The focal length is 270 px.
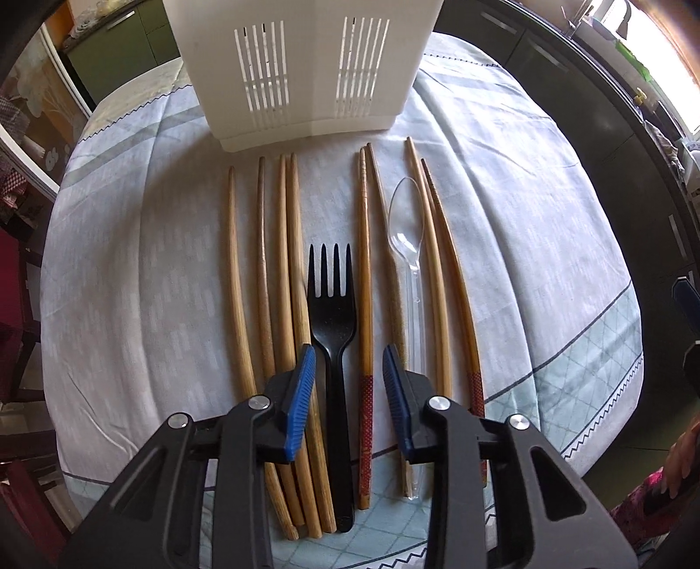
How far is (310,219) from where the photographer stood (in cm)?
15.4

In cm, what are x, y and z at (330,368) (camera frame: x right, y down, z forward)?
(-0.9, 4.1, 13.2)

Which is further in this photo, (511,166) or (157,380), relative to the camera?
(511,166)

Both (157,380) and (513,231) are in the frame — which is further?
(513,231)

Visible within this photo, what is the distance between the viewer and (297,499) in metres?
0.11

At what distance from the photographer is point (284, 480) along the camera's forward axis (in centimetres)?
11.4

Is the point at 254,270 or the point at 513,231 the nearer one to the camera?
the point at 254,270

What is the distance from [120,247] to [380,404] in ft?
0.65

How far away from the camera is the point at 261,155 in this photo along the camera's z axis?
0.532 ft

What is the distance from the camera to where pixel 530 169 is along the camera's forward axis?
0.621 ft

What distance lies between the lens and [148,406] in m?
0.12

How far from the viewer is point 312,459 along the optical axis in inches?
4.69

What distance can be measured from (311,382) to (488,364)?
0.11 meters

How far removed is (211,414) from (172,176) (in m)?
0.16

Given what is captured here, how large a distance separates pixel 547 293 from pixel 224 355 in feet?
0.71

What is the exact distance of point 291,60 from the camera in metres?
0.10

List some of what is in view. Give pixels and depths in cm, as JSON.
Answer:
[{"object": "white holder", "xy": [302, 66], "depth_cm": 10.7}, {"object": "black fork", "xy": [331, 324], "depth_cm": 13.9}]

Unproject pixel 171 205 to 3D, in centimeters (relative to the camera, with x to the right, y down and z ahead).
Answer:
(-12.0, -5.5, 14.8)
